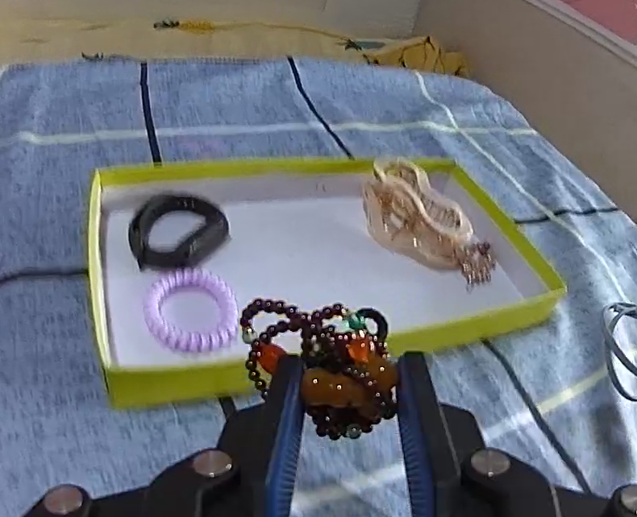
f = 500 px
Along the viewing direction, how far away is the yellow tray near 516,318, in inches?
11.3 in

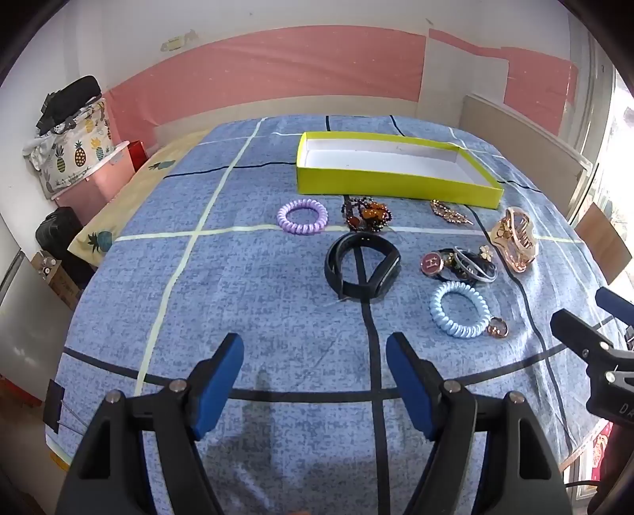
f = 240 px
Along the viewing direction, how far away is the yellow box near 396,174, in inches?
9.5 in

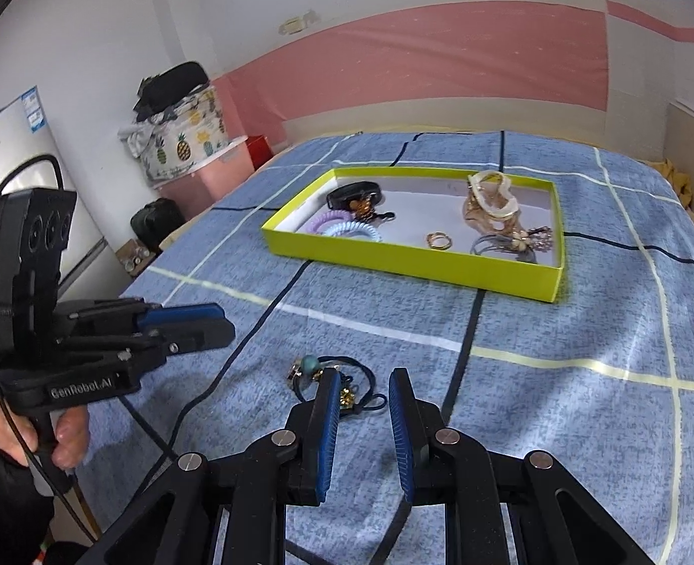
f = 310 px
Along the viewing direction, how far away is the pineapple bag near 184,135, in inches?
46.8 in

